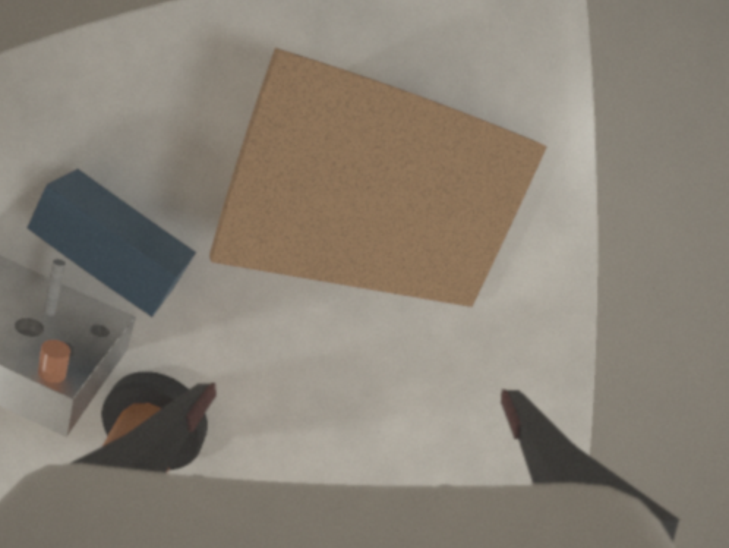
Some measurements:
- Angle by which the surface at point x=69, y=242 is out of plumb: 90 degrees
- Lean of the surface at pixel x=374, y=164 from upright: 67 degrees
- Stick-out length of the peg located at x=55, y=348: 0.019 m
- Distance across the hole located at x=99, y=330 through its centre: 0.016 m
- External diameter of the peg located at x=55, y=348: 0.019 m
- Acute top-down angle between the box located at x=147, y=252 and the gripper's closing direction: 37 degrees
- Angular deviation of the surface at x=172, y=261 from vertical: 0 degrees
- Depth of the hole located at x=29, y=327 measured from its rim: 0.010 m
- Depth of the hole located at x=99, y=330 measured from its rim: 0.008 m
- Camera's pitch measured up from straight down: 22 degrees
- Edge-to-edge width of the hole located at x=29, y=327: 0.022 m
